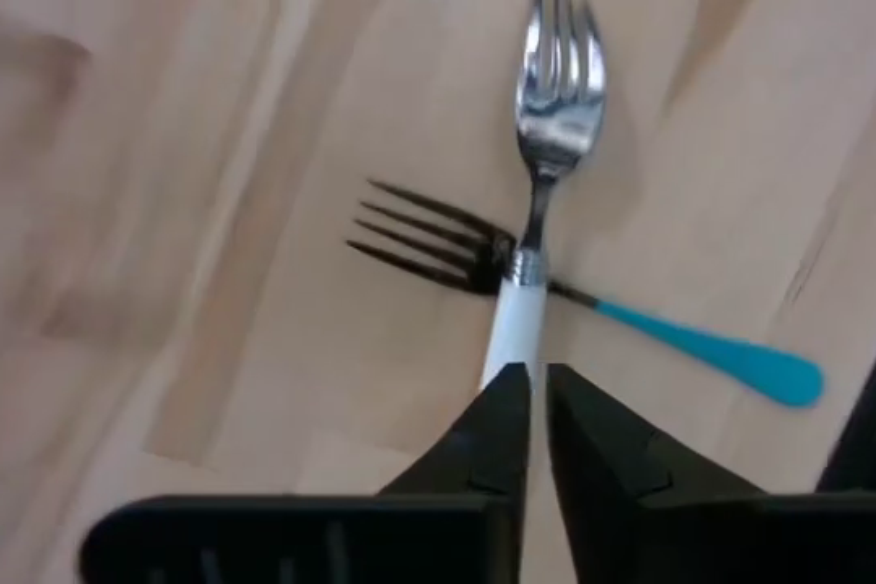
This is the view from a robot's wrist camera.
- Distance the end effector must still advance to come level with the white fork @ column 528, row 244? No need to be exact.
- 5 cm.
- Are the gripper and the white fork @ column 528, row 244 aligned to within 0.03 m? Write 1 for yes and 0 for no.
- 1
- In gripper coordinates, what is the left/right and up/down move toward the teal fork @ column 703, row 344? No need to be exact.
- Right: 6 cm; down: 2 cm.
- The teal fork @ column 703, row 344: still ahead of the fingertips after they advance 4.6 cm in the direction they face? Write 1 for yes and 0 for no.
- 1
